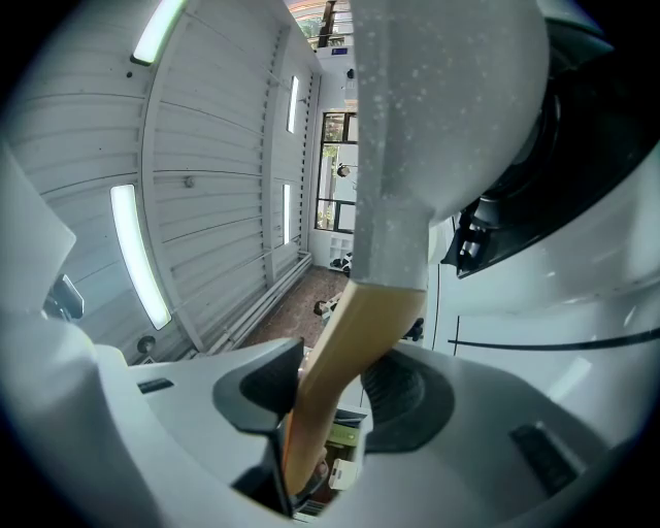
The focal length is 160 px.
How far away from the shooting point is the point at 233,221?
2.10 metres

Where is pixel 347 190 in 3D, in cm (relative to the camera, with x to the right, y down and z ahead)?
(45.1, -189.1, 385.5)

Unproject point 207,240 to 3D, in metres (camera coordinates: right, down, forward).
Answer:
(-1.599, -0.280, 1.723)

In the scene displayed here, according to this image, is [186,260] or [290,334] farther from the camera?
[290,334]

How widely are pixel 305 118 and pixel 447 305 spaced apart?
4809 mm

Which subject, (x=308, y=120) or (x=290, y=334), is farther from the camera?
(x=308, y=120)

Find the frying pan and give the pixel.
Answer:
[443, 102]

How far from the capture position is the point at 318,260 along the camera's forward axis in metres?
4.56

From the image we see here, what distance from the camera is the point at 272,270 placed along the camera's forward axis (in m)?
3.12

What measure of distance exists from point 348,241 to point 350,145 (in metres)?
2.49

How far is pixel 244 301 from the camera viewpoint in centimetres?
269.2

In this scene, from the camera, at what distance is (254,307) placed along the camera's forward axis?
7.884 ft

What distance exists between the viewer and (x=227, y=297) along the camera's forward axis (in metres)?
2.24

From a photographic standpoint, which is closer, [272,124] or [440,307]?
[440,307]

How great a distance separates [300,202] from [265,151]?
193.7cm

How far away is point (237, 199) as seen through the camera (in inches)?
81.57

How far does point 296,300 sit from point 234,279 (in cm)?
138.4

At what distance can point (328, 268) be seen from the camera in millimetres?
4653
